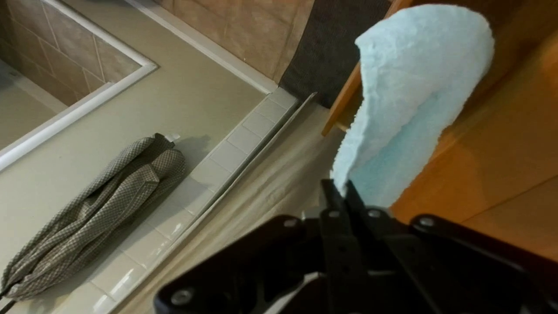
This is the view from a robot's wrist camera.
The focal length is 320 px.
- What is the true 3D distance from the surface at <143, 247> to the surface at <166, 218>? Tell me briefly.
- That's roughly 0.4 feet.
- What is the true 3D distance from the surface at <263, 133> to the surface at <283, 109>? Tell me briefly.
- That's roughly 0.6 feet.
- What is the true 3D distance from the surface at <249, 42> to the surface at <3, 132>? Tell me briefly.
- That's roughly 5.4 feet.
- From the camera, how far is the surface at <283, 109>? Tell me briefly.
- Roughly 5.0 feet from the viewpoint.
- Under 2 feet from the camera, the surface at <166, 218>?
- No
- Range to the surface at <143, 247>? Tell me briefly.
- It's about 3.5 feet away.
